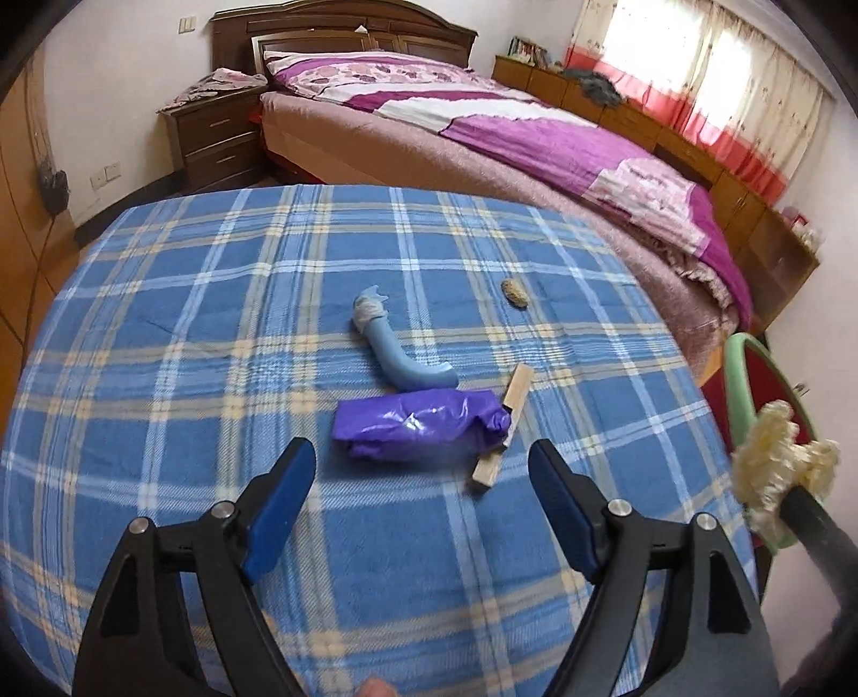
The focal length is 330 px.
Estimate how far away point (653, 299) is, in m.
0.551
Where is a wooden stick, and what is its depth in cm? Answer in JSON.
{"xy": [483, 477], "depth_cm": 13.9}
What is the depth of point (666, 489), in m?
0.156
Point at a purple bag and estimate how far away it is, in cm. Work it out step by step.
Position in the image: (391, 427)
Edges: (333, 433), (510, 416)
Span in the image = √((510 − 333)² + (433 − 416)²) = 178 px
True span ≈ 7.4 cm
Distance = focal length × true span / span in the image = 330 × 7.4 / 178 = 13.7 cm
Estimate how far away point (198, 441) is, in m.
0.130
